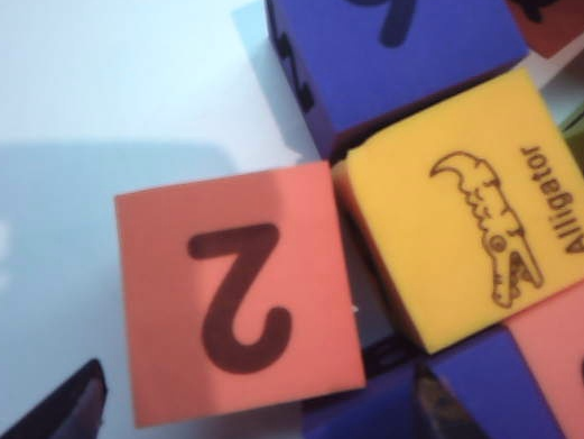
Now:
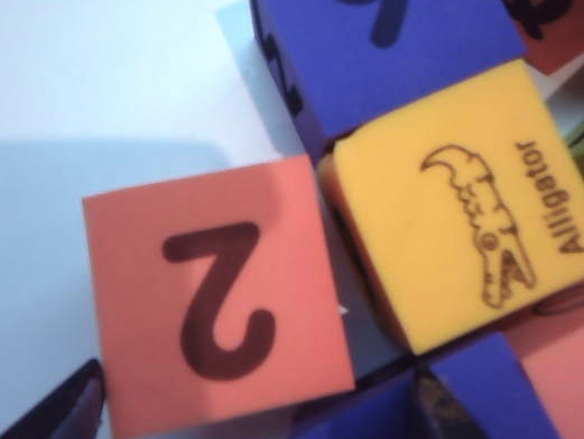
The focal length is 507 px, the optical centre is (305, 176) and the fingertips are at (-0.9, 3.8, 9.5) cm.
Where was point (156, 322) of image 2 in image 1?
[179, 317]
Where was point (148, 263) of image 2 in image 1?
[174, 260]
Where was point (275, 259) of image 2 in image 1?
[292, 258]
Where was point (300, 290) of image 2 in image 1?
[316, 286]
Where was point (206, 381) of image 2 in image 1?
[225, 374]
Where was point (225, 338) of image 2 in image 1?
[244, 334]
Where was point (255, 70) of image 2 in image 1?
[268, 69]
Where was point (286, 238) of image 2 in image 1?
[303, 240]
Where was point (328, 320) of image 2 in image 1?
[342, 318]
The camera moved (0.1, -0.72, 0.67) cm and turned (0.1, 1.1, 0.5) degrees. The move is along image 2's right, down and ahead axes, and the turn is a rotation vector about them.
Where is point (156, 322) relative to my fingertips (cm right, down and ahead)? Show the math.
Same point in image 1: (179, 317)
Lens distortion: small
With the camera's turn undone = (179, 317) rotated by (-0.1, -1.1, -0.5) degrees = (170, 320)
Parallax in x = 170 − 156 = 14 px
Pixels from centre = 170 − 305 = -135 px
Depth = (focal length × move right − pixels from centre × move ahead) / parallax = (507 × 0.1 − (-135) × 0.67) / 14 = (50.7 − (-90.45)) / 14 = 141.15 / 14 = 10.1 cm
Right of the camera = (x − centre x) × depth / focal length = (156 − 305) × 10.1 / 507 = -3.0 cm
Down from the camera = (y − centre y) × depth / focal length = (322 − 176) × 10.1 / 507 = 2.9 cm
From the fingertips = (right, down, depth) − fingertips = (-3.0, 2.9, 10.1) − (-0.9, 3.8, 9.5) = (-2.1, -0.9, 0.6) cm
Between the fingers? maybe
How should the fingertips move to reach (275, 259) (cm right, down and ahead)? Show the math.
Same point in image 1: (292, 258)
Lens distortion: small
With the camera's turn undone = (292, 258) rotated by (-0.1, -1.1, -0.5) degrees = (283, 259)
Parallax in x = 283 − 275 = 8 px, too small to triangulate
Depth by eye ≈ 10.8 cm
Right of the camera = (x − centre x) × depth / focal length = (275 − 305) × 10.8 / 507 = -0.6 cm
Down from the camera = (y − centre y) × depth / focal length = (259 − 176) × 10.8 / 507 = 1.8 cm
From the fingertips = (right, down, depth) − fingertips = (-0.6, 1.8, 10.8) − (-0.9, 3.8, 9.5) = (0.3, -2.0, 1.3) cm
Between the fingers? no
